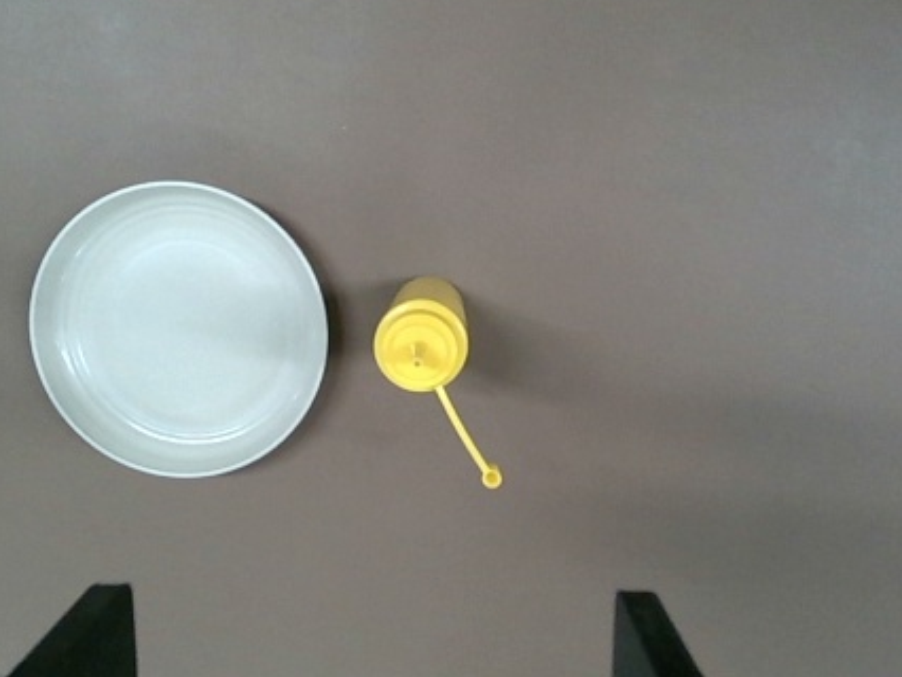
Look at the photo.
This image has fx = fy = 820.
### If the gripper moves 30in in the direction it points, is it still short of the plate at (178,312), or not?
No

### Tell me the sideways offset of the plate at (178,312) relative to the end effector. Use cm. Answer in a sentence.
The off-center distance of the plate at (178,312) from the gripper centerline is 15.9cm to the left.

